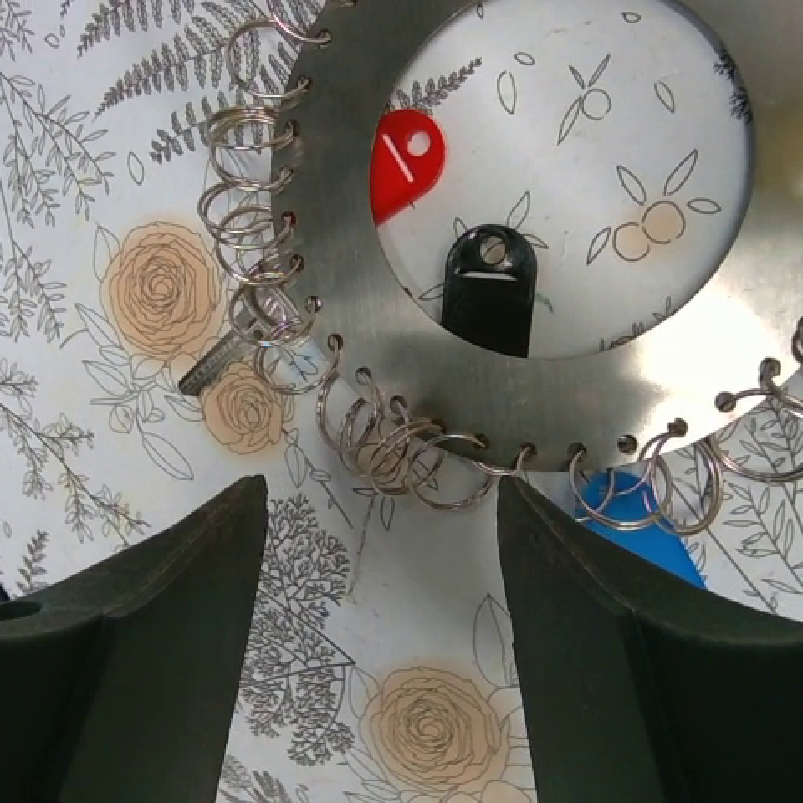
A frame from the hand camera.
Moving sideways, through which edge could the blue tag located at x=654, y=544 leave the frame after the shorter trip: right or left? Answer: Right.
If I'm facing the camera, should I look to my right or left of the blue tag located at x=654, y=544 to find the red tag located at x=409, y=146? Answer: Right.
